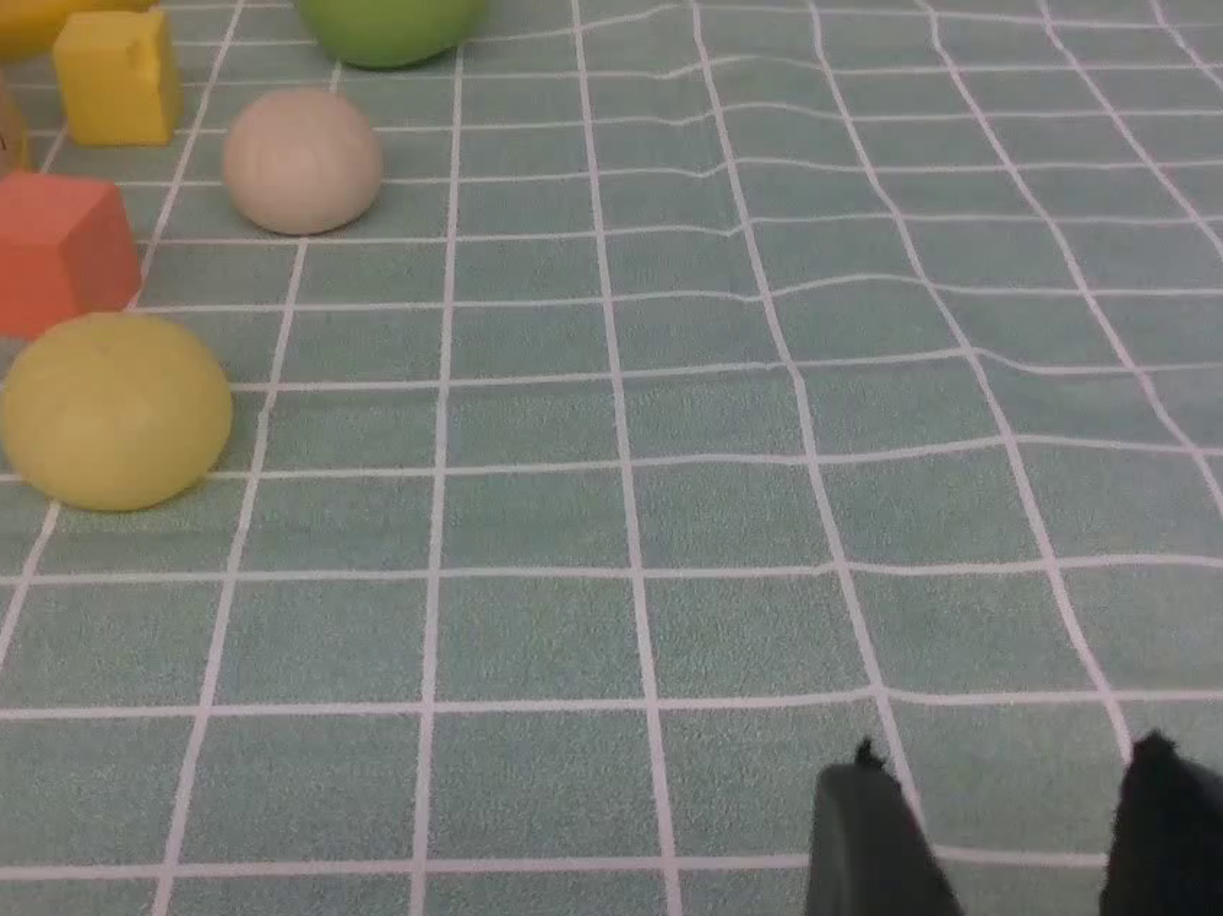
A cursor meant for the off-white bun at pixel (303,158) was placed on the yellow bun at pixel (116,411) by mistake. Which direction, as seen in this photo, corrects it: left or right?

Right

Which side of the yellow bun at pixel (116,411) needs a block so the off-white bun at pixel (303,158) can't slide sideways into it, right or left, from the camera's view?

Right

If the image is read out row by row starting from the top, is the yellow bun at pixel (116,411) reached before the off-white bun at pixel (303,158)?

No

If you spun the picture half a turn, which of the off-white bun at pixel (303,158) or the yellow bun at pixel (116,411) would sit higher in the frame?

The yellow bun

